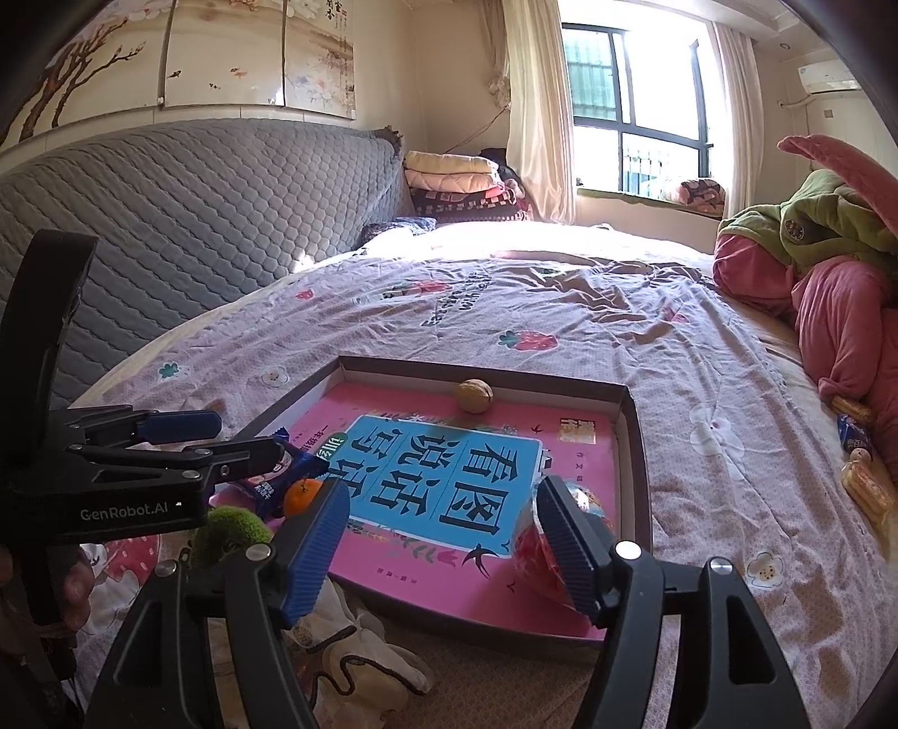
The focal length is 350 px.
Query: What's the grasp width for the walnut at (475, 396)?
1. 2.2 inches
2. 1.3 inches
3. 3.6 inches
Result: 2
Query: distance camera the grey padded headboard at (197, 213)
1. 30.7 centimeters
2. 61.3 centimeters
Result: 2
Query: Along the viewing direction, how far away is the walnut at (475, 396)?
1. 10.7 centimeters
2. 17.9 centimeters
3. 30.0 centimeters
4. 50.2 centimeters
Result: 3
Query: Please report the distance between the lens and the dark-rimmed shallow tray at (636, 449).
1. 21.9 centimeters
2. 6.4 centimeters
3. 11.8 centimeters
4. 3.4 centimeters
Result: 1
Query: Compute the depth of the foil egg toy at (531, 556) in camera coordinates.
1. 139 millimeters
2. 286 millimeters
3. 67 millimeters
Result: 1
